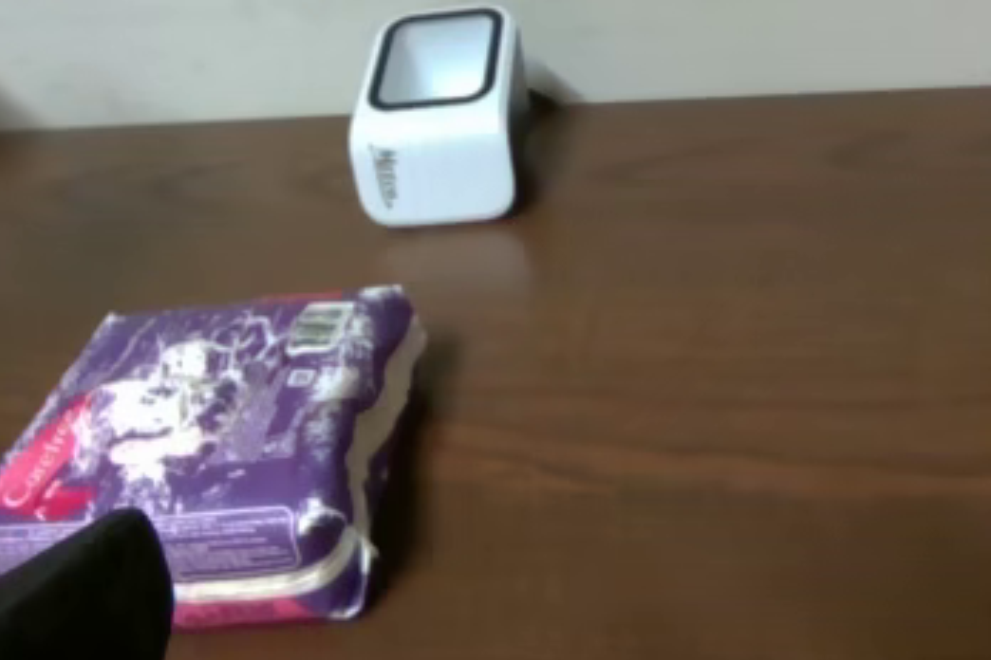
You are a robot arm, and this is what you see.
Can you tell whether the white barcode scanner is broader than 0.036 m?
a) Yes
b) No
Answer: a
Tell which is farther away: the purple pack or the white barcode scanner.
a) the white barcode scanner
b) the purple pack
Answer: a
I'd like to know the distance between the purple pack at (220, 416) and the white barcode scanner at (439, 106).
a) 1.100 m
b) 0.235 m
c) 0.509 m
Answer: b
